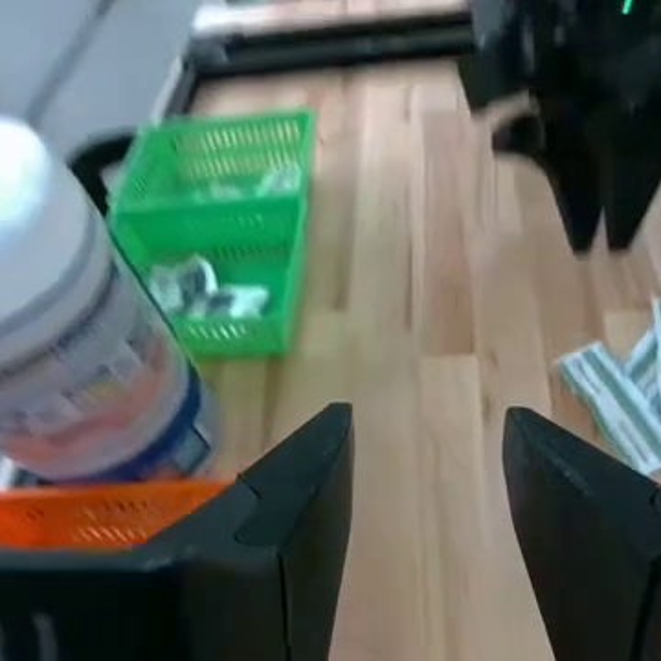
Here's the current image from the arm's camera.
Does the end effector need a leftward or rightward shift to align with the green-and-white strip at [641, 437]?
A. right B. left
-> A
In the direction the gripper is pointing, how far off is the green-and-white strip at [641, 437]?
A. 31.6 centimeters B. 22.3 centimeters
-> B
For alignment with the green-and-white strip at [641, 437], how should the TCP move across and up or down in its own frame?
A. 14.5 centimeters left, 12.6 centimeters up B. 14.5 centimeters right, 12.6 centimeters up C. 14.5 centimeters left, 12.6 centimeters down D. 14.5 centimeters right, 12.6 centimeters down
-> D
